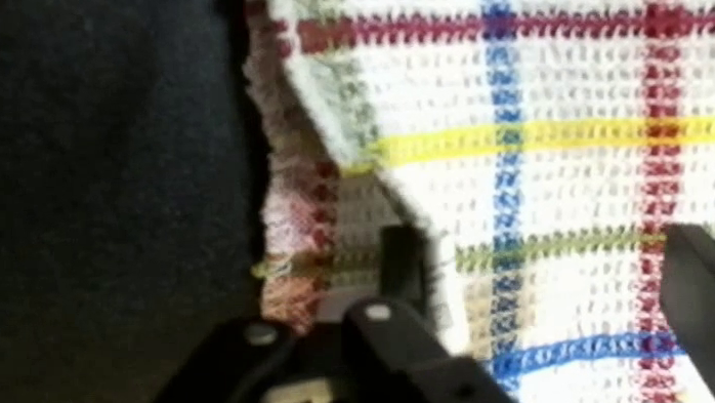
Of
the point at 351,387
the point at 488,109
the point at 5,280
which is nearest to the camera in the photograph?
the point at 351,387

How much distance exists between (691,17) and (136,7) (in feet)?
0.43

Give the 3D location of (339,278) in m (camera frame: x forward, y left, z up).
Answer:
(0.169, 0.004, -0.017)

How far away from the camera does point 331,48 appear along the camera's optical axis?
0.16 meters

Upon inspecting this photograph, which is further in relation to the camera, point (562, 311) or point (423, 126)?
point (562, 311)

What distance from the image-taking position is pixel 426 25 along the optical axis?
0.557 ft

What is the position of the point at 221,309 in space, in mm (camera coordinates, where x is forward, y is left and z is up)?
(166, 29, -23)

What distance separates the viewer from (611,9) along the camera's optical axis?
0.18 meters

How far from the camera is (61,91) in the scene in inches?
5.92

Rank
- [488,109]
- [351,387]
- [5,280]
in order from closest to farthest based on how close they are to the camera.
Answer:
[351,387] < [5,280] < [488,109]

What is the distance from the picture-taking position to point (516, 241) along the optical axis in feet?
0.62

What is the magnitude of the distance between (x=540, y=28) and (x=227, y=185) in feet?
0.27

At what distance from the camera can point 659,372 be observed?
0.652 feet

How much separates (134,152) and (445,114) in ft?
0.22

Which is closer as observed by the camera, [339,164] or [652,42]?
[339,164]

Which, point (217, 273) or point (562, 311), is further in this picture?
point (562, 311)

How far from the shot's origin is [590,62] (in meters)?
0.18

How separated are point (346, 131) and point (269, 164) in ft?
0.06

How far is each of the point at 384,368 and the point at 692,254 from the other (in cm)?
7.5

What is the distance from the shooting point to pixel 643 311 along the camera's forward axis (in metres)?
0.20

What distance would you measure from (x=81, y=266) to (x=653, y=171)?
0.14 m

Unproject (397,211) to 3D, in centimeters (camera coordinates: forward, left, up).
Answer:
(17.0, -0.9, -0.2)

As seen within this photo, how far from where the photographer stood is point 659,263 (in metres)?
0.20
